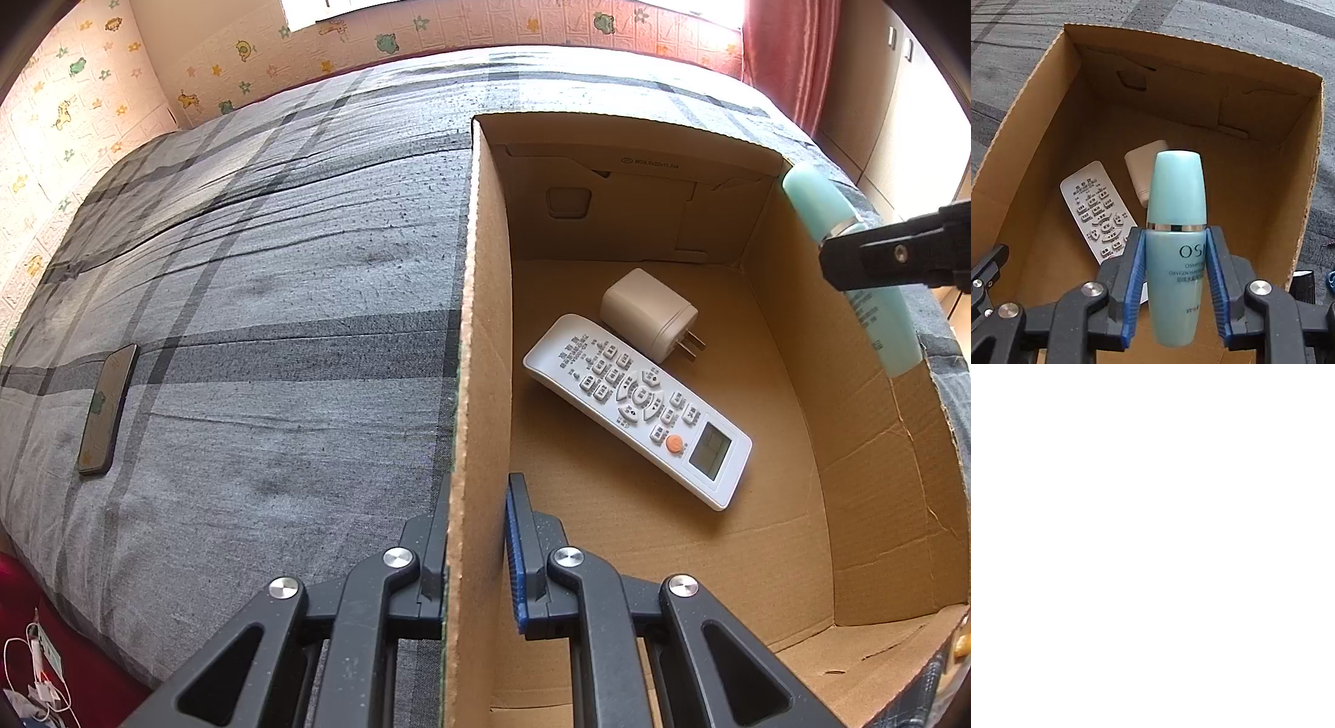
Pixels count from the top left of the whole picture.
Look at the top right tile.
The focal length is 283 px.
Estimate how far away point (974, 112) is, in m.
0.33
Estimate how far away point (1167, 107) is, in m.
0.27
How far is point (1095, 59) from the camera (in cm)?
23.8
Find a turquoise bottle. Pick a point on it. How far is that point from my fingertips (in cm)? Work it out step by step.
Where the fingertips would meet: pixel (1178, 240), depth ~ 12.9 cm
Turquoise bottle: pixel (1177, 211), depth ~ 11.0 cm
Ahead = object depth - fingertip depth = 11.0 - 12.9 = -1.9 cm
Right of the fingertips ~ -0.1 cm
Down from the fingertips ~ -1.7 cm
Distance = sqrt(ahead**2 + right**2 + down**2) = sqrt((-1.9)**2 + (-0.1)**2 + (-1.7)**2) = 2.6 cm
